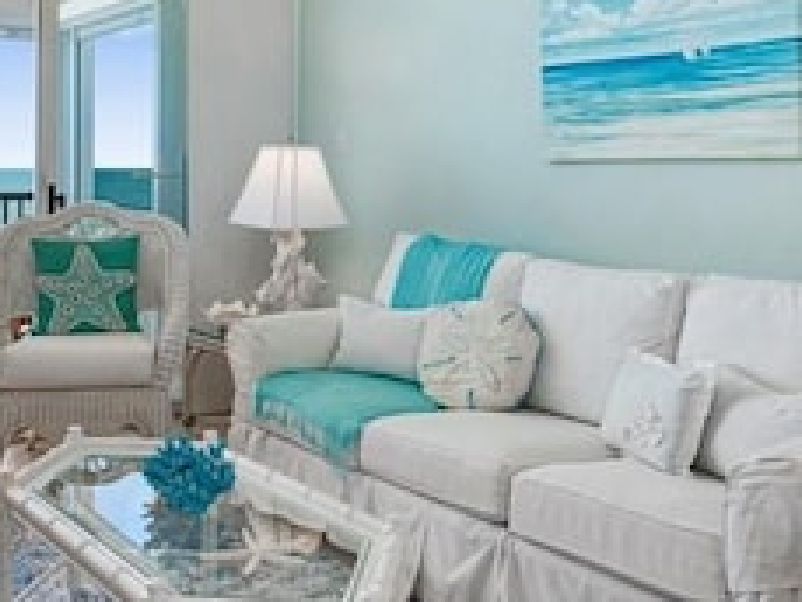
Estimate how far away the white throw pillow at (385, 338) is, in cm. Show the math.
Edges: (337, 332), (421, 346)
Actual span ≈ 28.4 cm
Apparent span = sqrt((421 - 337)^2 + (346 - 332)^2) = 85 px
Focal length ≈ 1020 px
Distance = focal length * actual span / apparent span = 1020 * 28.4 / 85 = 340.8 cm
